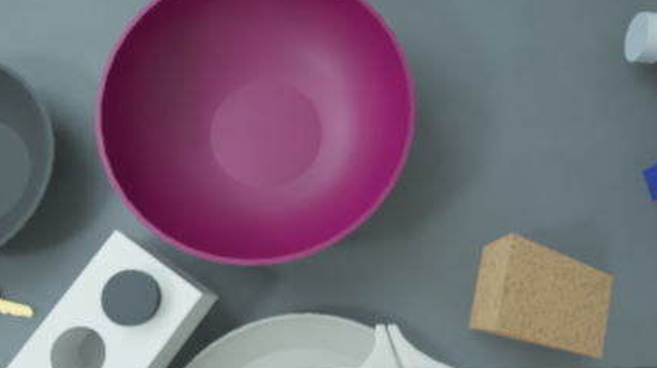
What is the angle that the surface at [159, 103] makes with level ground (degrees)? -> 42
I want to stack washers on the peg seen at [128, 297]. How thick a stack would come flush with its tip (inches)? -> 0.3
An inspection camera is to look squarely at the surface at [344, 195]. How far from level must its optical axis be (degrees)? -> 49
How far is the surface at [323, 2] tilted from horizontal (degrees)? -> 66
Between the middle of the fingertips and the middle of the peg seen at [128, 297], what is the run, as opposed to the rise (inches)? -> 5.0
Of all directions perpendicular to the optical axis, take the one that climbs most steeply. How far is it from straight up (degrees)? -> 77
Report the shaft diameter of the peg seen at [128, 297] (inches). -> 1.2
